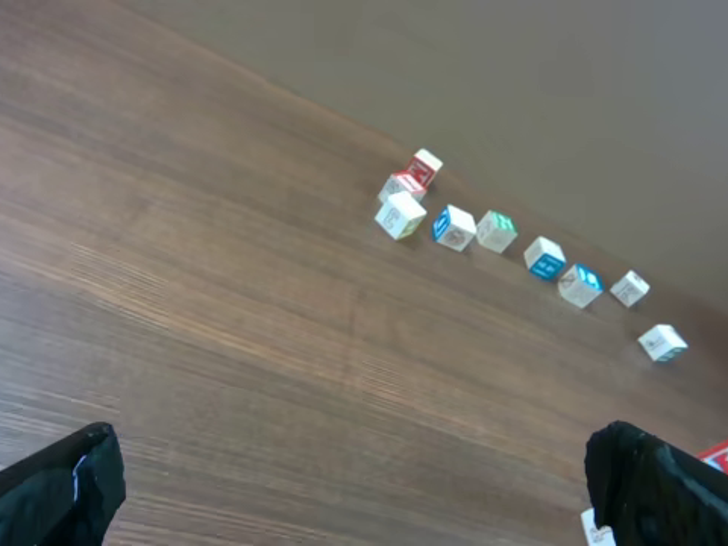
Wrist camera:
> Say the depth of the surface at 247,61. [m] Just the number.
0.553
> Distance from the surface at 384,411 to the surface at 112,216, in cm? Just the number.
21.7
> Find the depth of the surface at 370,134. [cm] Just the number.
59.2
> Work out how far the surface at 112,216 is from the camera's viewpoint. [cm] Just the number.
31.9
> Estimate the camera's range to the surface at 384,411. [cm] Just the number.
31.6
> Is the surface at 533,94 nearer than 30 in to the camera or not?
Yes.
